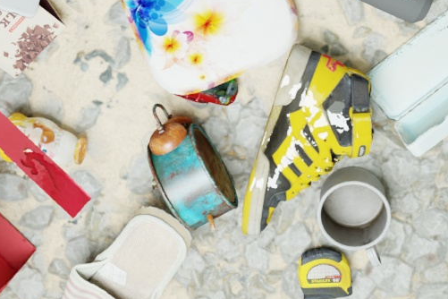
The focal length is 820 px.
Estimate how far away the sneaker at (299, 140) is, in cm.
96.1
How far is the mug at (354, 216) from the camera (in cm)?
98.1
